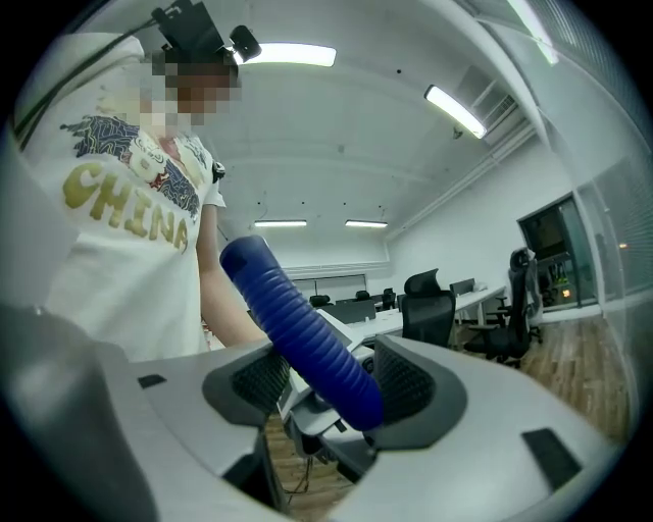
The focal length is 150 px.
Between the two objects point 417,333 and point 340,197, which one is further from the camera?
point 340,197

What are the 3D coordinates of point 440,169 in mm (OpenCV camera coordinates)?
(2687, -2231, 2953)

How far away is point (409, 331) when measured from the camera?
3.742 feet

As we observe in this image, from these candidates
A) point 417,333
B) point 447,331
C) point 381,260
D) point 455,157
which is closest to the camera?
point 447,331

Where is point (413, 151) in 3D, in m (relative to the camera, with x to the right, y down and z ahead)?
(1.740, -2.288, 2.571)

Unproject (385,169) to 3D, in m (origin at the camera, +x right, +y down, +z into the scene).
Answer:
(1.232, -2.050, 3.048)

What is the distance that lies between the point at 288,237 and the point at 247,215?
4.779 feet

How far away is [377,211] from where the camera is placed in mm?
4638

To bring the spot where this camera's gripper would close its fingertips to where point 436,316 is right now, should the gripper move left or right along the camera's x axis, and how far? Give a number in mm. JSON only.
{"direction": "right", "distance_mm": 737}

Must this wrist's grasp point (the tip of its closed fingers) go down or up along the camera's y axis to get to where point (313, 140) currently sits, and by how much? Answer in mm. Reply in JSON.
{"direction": "up", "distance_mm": 2223}

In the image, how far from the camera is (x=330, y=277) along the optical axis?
17.701ft

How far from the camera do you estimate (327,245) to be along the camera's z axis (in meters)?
5.206

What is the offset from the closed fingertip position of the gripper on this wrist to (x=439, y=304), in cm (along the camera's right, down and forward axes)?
(74.3, 24.1, 78.6)

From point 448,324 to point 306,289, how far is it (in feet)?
15.282

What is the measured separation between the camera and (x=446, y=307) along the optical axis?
826 mm

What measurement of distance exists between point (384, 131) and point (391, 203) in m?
2.338

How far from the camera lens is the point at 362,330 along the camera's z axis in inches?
56.52

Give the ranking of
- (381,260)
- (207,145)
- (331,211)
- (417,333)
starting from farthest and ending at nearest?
(381,260), (331,211), (207,145), (417,333)

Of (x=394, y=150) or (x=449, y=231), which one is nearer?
(x=394, y=150)

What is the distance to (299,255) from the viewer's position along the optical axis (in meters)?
4.945

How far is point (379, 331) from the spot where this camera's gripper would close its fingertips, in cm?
142.2

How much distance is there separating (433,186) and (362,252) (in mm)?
3085

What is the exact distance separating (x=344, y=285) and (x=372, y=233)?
2233 millimetres

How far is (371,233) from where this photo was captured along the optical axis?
222.35 inches

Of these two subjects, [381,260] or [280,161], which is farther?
[381,260]

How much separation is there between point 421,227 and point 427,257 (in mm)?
883

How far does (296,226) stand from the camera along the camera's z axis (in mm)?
5065
